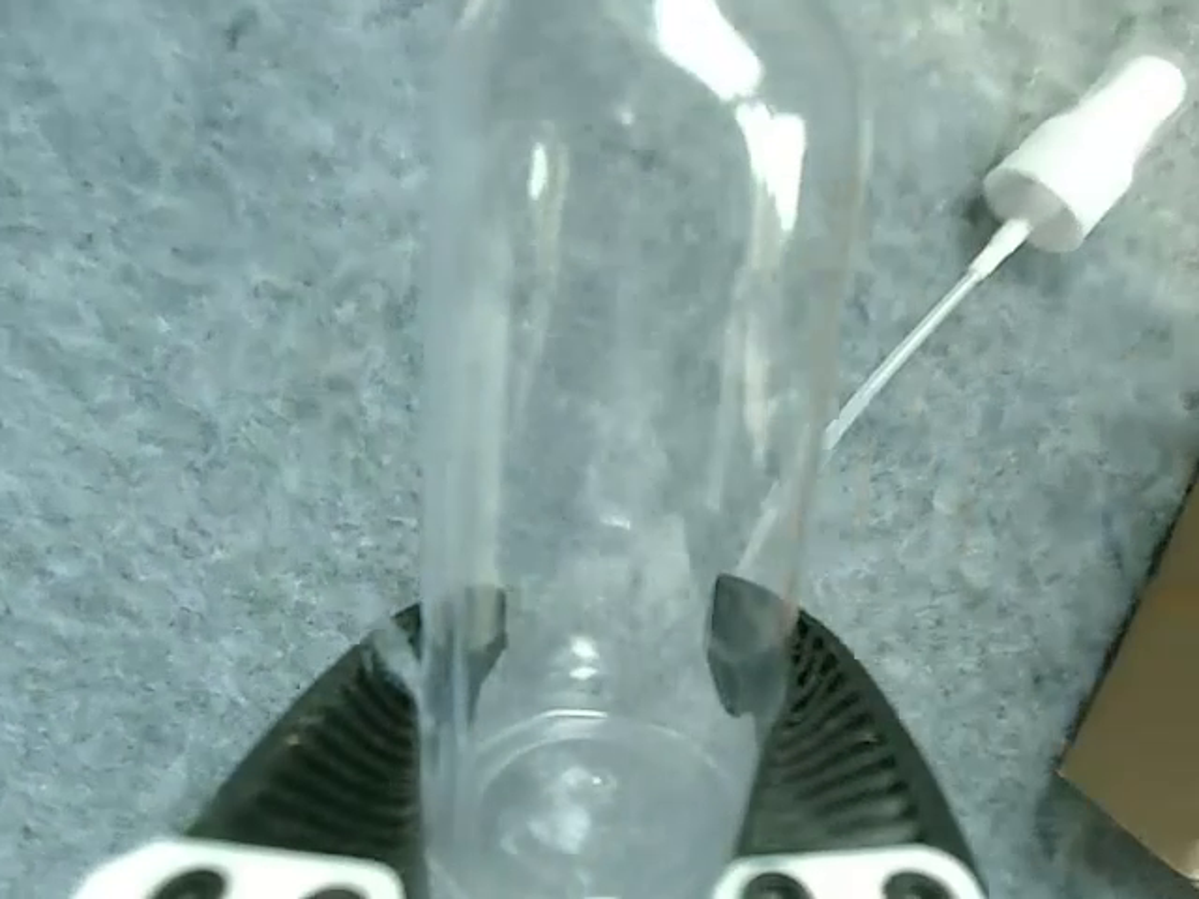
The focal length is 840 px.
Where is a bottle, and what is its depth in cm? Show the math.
Location: (647, 178)
Opposite edges: (425, 434), (818, 461)
Apparent size = sqrt((818 - 425)^2 + (461 - 434)^2) = 394 px
Real size: about 8.1 cm
Depth = focal length * real size / apparent size = 840 * 8.1 / 394 = 17.3 cm
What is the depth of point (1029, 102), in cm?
18.0
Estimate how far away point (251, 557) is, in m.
0.174
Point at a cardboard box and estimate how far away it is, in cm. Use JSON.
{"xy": [1134, 750], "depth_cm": 17.6}
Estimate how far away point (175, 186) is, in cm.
16.6
